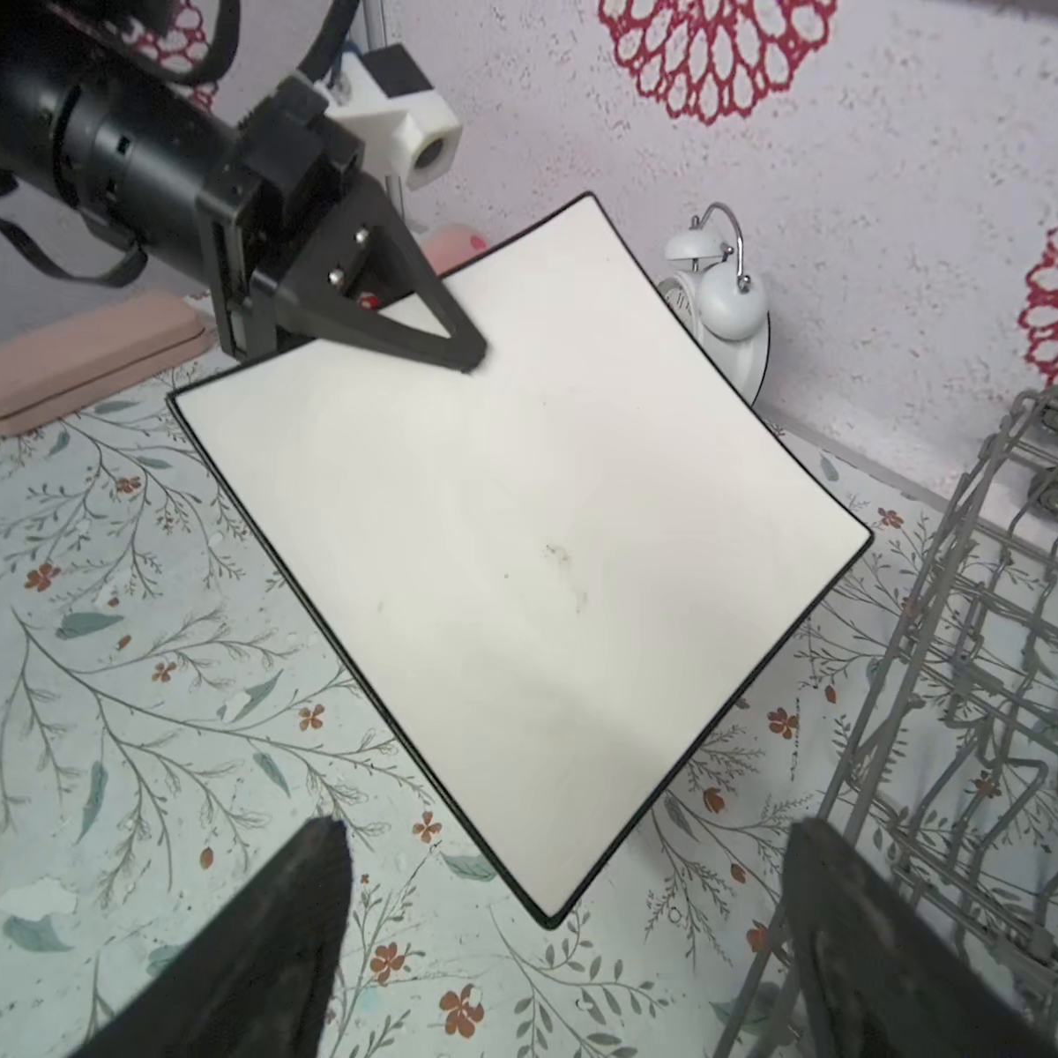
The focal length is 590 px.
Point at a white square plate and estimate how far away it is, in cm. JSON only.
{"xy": [554, 541], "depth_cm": 24.1}
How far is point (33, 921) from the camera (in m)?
0.245
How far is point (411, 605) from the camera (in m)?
0.217
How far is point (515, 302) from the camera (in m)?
0.274
